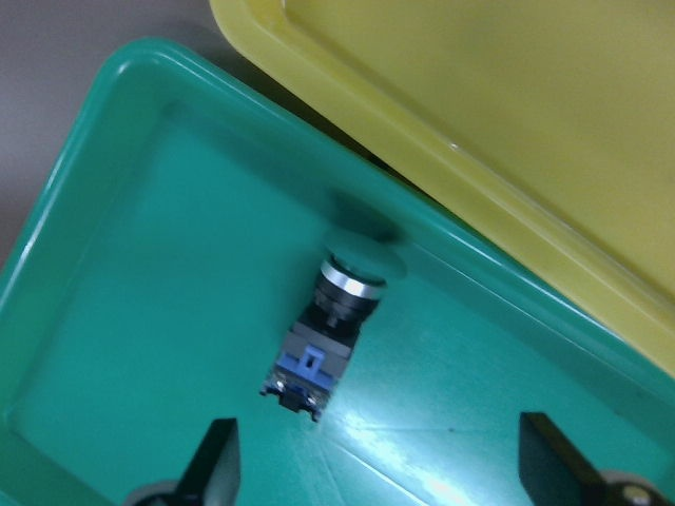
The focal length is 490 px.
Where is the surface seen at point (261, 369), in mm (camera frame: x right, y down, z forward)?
(-39, 58, 245)

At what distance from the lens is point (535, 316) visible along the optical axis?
22.1cm

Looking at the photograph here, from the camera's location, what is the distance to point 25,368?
0.263m

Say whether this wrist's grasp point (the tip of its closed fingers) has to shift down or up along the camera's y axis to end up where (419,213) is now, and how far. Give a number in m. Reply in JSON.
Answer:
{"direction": "up", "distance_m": 0.074}

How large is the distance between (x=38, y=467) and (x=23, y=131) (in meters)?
0.179

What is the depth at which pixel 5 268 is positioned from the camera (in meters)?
0.231

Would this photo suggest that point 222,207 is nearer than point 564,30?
No

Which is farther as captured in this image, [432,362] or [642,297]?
[432,362]

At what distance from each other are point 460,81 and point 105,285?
0.199 meters

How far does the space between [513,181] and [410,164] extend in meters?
0.053

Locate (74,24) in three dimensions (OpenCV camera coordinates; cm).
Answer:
(-12.9, -11.1, 23.8)

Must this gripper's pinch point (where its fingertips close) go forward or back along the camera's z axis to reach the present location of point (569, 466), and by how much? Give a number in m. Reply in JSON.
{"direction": "back", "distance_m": 0.045}

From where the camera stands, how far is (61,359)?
261 millimetres

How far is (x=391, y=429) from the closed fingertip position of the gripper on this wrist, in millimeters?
84

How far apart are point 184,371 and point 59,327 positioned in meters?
0.072

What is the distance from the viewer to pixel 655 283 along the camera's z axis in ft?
0.695

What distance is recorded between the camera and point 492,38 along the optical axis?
21.0 centimetres

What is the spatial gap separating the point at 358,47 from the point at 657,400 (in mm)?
207

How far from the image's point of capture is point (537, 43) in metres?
0.207

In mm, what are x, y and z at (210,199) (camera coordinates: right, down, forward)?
(-63, -26, 238)

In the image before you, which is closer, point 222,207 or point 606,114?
point 606,114

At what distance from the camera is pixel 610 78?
20.4 cm

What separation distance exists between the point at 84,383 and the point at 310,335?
14.2 cm

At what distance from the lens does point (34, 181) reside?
9.90 inches

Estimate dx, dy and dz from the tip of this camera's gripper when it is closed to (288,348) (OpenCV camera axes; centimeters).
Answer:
(-3.3, -1.8, 4.4)
